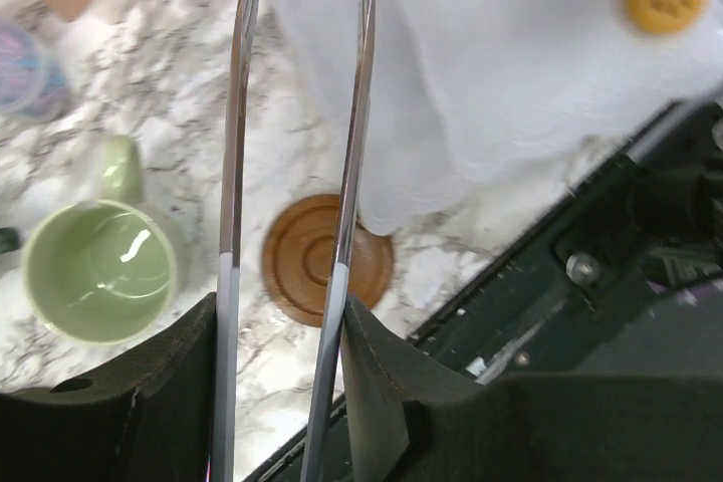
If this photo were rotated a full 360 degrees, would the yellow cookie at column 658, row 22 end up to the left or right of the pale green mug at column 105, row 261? right
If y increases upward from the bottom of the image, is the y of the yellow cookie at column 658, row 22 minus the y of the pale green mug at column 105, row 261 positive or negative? positive
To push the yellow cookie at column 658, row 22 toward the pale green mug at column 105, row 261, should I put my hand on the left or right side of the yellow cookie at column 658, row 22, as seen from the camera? right
